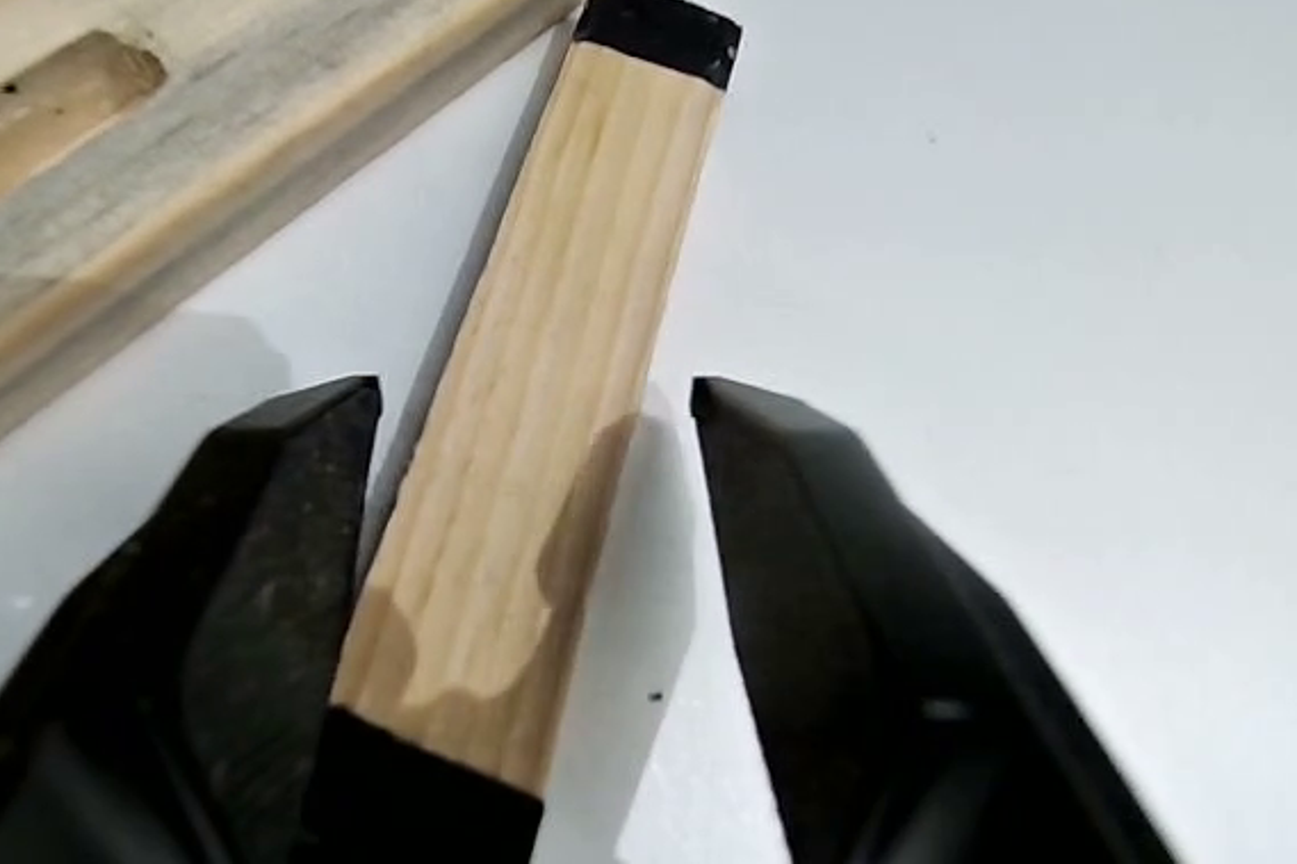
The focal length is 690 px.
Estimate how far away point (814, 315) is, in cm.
12.8
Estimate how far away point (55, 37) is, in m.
0.097
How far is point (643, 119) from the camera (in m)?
0.119
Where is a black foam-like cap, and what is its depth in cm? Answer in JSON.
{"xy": [627, 19], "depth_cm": 12.5}
